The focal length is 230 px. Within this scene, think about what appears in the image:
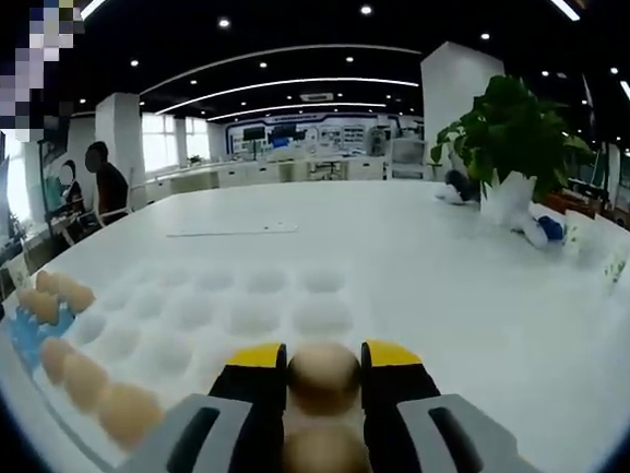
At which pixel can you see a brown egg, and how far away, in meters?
[323,383], 0.086 meters

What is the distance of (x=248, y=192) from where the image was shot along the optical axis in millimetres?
832

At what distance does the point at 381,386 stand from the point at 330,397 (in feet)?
0.100

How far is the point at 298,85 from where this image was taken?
4.745m

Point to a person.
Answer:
[106, 185]

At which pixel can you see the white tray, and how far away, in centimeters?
(244, 317), 16.8 centimeters

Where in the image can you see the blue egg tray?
(25, 340)

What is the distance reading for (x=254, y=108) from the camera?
532.9 cm

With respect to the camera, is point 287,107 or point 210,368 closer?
point 210,368

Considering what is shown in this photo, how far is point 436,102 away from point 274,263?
3.759 meters

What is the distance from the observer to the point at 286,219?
1.620 feet

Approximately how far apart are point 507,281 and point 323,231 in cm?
31.4

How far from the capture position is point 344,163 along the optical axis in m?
2.666

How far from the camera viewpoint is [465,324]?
0.169 metres

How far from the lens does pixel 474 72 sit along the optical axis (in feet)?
6.595

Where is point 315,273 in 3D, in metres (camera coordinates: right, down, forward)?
(0.000, 0.037, 0.228)

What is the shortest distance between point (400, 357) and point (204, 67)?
466.9 centimetres

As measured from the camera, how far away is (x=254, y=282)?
21.8 centimetres

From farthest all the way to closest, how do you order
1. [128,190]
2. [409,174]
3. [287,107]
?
[287,107] > [409,174] > [128,190]

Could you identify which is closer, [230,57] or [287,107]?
[230,57]

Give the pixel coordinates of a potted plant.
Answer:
(511,130)

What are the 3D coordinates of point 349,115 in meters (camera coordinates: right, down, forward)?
(0.856, -3.056, 5.196)
